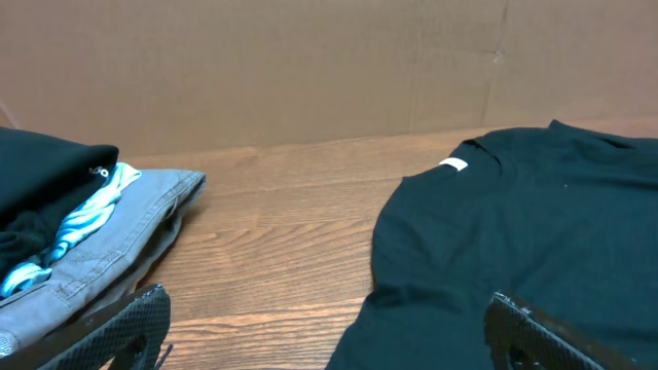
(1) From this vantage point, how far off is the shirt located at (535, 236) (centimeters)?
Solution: 36.4 cm
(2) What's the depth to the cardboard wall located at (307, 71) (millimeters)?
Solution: 545 mm
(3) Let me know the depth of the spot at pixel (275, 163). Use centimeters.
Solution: 54.3 cm
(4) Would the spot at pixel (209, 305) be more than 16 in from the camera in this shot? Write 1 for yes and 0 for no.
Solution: 0
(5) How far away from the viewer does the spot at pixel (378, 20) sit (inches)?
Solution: 20.3 in
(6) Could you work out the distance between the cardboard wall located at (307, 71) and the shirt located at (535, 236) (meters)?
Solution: 0.401 m
